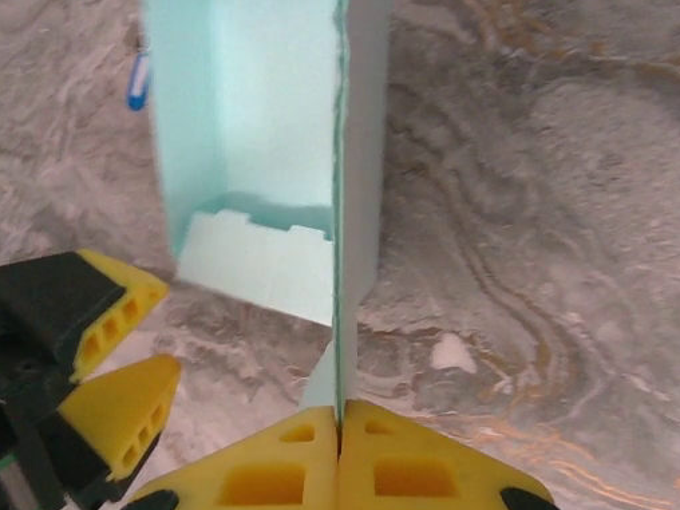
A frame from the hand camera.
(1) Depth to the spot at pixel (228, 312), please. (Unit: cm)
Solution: 33 centimetres
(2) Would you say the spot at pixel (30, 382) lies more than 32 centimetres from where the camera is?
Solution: no
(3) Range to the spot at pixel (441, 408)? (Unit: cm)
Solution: 25 centimetres
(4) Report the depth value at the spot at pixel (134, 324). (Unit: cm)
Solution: 22 centimetres
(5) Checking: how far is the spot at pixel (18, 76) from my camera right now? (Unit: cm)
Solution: 51 centimetres
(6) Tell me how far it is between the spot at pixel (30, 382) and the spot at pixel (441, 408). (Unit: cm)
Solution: 17 centimetres
